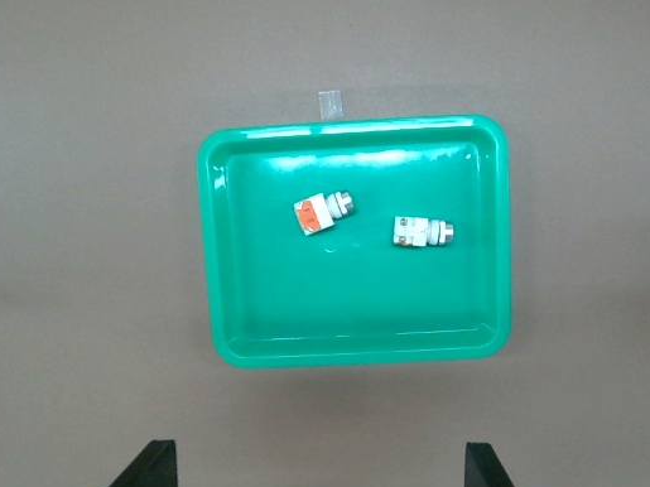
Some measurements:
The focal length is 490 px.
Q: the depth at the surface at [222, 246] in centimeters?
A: 54.7 centimeters.
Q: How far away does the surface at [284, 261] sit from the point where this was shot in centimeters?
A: 56.3 centimeters.
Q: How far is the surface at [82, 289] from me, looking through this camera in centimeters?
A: 58.5 centimeters.
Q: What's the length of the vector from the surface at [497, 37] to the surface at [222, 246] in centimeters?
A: 37.5 centimeters.
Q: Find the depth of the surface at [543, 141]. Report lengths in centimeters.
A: 52.9 centimeters.
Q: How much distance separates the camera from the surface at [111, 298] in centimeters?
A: 58.3 centimeters.
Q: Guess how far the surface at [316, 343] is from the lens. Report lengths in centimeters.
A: 55.8 centimeters.
